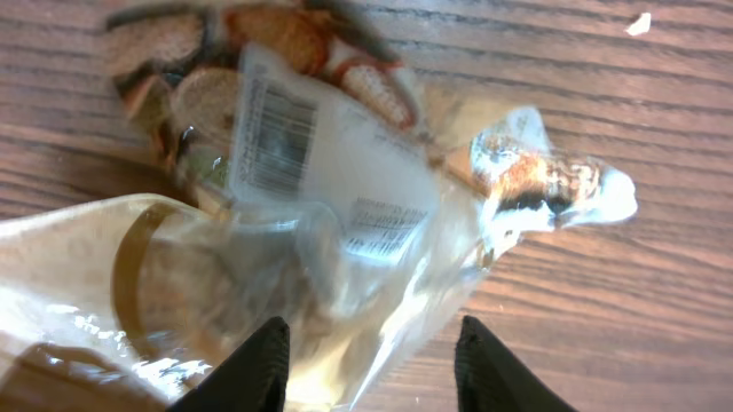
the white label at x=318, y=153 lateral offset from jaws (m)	0.017 left
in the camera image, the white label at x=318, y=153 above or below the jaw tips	above
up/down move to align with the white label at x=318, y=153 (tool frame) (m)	0.031 up
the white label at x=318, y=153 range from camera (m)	0.132
